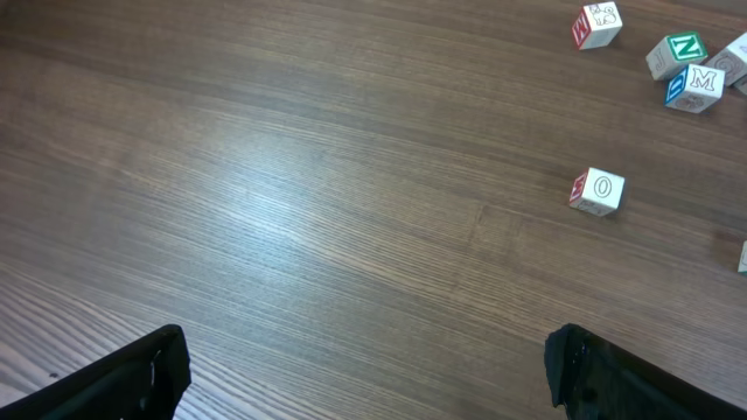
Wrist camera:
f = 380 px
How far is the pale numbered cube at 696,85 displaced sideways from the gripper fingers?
29.4 cm right
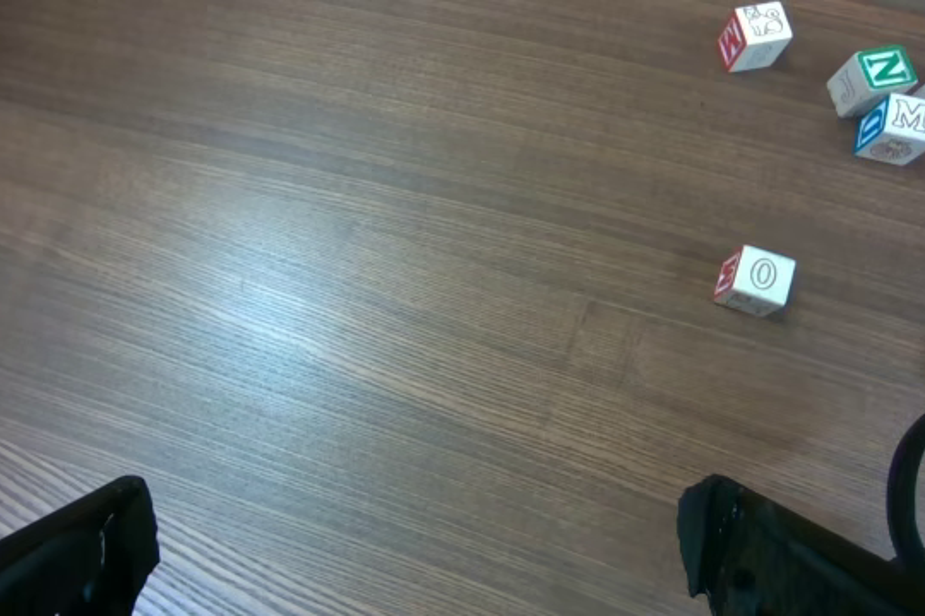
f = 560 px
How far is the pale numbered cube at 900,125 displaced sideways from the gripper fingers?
29.4 cm right
